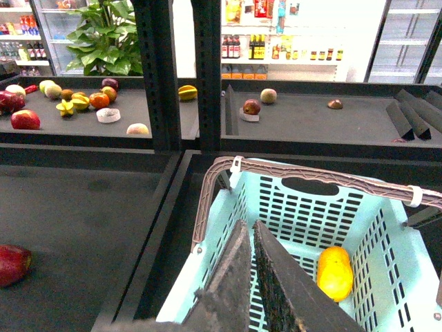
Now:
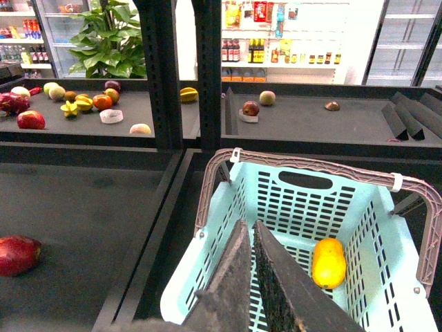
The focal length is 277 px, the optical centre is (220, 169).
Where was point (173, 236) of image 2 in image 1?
[170, 244]
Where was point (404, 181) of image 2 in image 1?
[424, 195]
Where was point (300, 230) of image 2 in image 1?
[303, 238]
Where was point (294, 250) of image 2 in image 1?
[298, 258]
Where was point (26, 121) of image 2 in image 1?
[20, 121]
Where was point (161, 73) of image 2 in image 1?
[159, 72]
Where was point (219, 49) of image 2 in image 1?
[219, 46]
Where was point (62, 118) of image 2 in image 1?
[58, 117]
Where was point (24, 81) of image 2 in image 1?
[19, 79]
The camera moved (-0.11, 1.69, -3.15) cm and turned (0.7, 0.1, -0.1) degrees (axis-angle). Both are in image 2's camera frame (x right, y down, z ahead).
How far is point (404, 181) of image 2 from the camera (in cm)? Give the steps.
Same point in image 1: (424, 195)
Lens distortion: small
With the camera's turn undone = (424, 195) rotated by (-0.7, -0.1, 0.1) degrees = (423, 199)
Shift in x = 423 − 404 = 19 px
Pixels from centre = 423 − 220 = 203 px
Depth = (focal length × move right − pixels from centre × move ahead) / shift = (277 × (-0.11) − 203 × (-3.15)) / 19 = (-30.47 − (-639.45)) / 19 = 608.98 / 19 = 32.1 cm
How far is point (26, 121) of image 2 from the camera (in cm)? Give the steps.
Same point in image 1: (20, 121)
Lens distortion: small
With the camera's turn undone = (20, 121) rotated by (-0.7, -0.1, 0.1) degrees = (20, 124)
Shift in x = 20 − 26 = -6 px, too small to triangulate
Depth ≈ 110.6 cm
